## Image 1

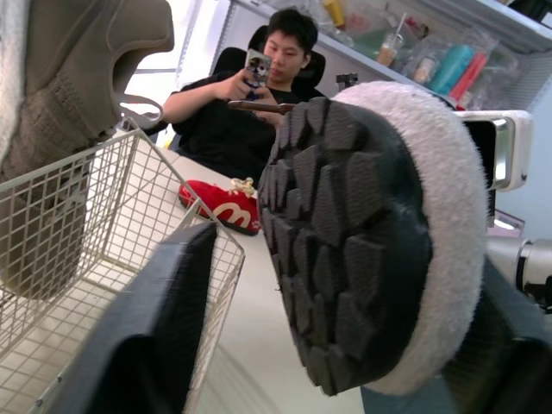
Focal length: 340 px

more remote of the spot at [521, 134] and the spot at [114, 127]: the spot at [114, 127]
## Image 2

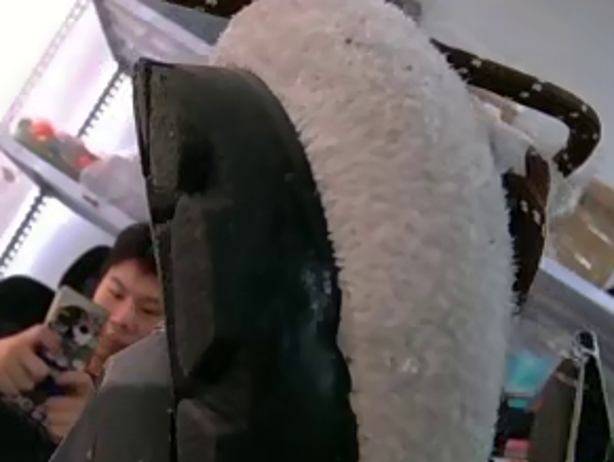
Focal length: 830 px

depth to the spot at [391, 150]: 6.3 cm
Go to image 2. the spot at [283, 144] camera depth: 6.4 cm
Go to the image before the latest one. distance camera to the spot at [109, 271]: 38.0 cm
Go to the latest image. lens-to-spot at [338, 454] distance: 5.8 cm
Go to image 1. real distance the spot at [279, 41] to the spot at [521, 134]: 115.2 cm
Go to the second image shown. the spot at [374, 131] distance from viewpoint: 6.4 cm
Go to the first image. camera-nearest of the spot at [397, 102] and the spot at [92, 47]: the spot at [397, 102]
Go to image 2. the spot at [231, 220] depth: 6.1 cm
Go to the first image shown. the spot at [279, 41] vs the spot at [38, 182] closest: the spot at [38, 182]
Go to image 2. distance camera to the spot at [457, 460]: 5.8 cm
